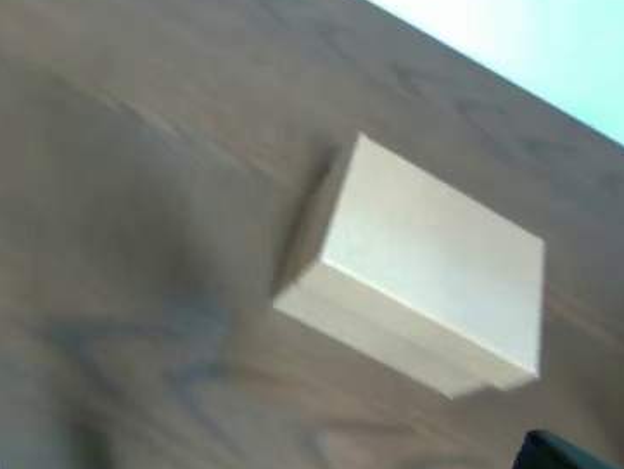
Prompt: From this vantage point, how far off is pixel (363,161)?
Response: About 0.47 m

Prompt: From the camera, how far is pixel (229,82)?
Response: About 0.59 m

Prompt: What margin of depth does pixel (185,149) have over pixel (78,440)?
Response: About 0.15 m

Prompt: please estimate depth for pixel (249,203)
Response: About 0.53 m

